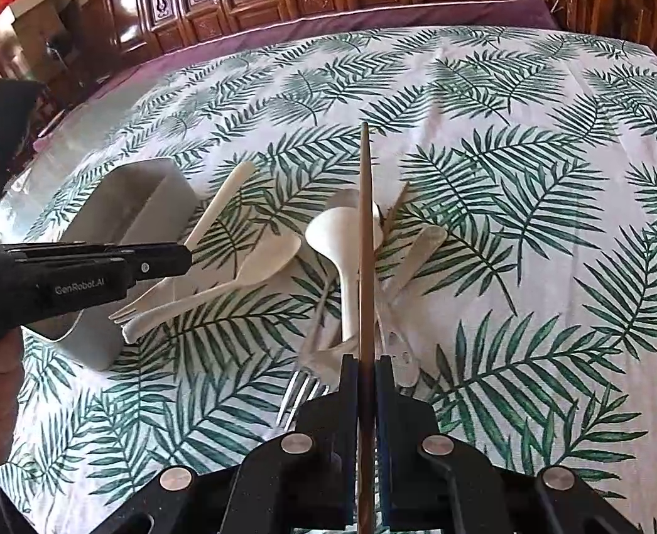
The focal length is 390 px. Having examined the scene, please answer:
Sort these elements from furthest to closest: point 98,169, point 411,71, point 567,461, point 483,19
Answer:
1. point 483,19
2. point 98,169
3. point 411,71
4. point 567,461

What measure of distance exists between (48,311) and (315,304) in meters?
0.175

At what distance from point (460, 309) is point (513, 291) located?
38mm

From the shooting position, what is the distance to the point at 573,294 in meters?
0.214

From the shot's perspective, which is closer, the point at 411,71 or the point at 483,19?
the point at 411,71

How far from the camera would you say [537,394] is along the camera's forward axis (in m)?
0.185

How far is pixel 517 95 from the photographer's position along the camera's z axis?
1.185ft

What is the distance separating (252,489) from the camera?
0.064 meters

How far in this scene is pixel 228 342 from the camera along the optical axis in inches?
10.52

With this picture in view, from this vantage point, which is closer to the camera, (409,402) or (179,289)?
(409,402)

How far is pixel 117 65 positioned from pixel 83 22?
382 millimetres

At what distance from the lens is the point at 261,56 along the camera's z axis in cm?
62.9

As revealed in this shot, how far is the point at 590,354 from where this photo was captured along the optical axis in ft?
0.616

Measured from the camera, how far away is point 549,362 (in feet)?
0.636

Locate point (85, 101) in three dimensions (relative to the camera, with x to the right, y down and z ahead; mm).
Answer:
(-1127, -749, 1399)

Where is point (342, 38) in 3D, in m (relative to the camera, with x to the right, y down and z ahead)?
(0.015, -0.390, 0.581)

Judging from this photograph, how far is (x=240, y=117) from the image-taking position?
477 millimetres

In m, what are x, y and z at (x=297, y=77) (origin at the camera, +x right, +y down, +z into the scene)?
(-0.050, -0.276, 0.518)

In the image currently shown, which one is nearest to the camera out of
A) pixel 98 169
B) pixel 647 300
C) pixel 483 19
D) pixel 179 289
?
pixel 647 300

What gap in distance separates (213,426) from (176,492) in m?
0.181

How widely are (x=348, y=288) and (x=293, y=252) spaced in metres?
0.071

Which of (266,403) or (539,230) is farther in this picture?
(539,230)

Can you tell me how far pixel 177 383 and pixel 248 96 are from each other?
0.421m
